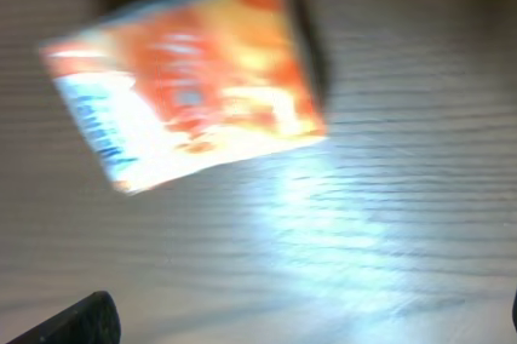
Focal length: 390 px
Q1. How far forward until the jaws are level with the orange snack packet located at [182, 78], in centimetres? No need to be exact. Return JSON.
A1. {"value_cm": 5}

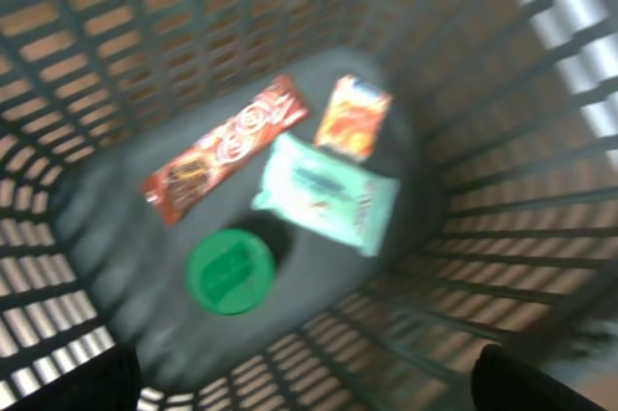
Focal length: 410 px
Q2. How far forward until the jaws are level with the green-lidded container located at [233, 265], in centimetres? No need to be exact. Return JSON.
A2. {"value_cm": 19}

